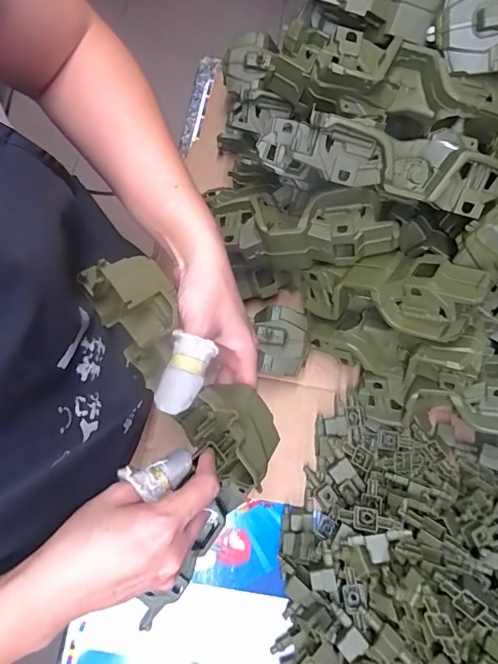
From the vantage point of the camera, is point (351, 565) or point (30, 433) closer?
point (30, 433)

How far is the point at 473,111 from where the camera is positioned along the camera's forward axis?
1.163ft

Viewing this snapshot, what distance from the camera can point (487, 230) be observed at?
0.37 metres

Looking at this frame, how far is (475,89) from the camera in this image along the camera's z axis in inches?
14.41

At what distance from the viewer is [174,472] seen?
0.30m

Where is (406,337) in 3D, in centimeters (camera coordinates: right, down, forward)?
(16.1, 0.0, 44.6)

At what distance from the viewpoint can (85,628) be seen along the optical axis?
0.47 meters

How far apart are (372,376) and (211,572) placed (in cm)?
27.0

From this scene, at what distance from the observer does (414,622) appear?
1.405ft

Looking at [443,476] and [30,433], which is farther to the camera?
[443,476]

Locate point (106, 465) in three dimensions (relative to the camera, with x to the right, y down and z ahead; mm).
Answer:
(-119, 106, 376)

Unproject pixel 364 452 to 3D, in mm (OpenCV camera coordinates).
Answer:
(127, 125, 494)

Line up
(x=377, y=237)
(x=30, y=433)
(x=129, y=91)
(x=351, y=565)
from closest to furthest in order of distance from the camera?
(x=30, y=433) < (x=129, y=91) < (x=377, y=237) < (x=351, y=565)

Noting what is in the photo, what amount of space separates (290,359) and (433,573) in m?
0.23

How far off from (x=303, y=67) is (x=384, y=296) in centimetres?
24.9

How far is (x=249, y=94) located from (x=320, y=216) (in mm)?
171

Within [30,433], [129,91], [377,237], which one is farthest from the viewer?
[377,237]

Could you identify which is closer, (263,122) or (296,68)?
(296,68)

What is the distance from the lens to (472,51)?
1.149ft

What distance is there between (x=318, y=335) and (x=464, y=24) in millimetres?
314

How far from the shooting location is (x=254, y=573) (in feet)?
1.61

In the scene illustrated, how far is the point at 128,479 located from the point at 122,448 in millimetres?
112

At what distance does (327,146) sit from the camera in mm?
361
